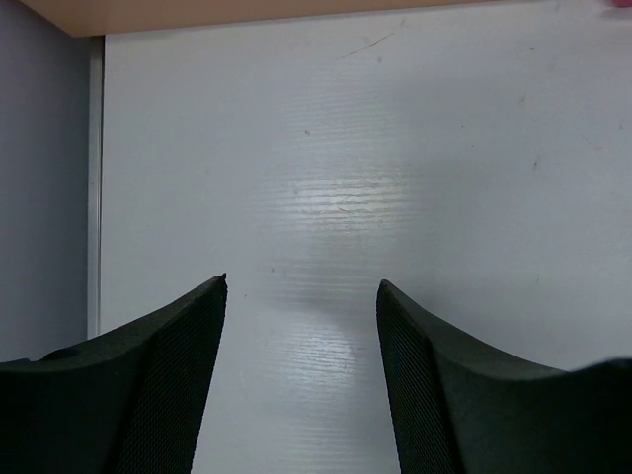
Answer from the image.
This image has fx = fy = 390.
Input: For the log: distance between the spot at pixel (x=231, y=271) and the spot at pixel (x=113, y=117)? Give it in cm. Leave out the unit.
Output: 14.4
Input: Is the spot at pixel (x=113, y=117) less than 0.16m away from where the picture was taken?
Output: no
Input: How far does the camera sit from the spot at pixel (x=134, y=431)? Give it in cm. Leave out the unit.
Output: 7.7
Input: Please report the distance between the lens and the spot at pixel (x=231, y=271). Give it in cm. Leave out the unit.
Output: 25.9
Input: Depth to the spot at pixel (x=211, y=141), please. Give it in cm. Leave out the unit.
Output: 26.5
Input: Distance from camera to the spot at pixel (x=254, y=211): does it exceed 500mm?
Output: no
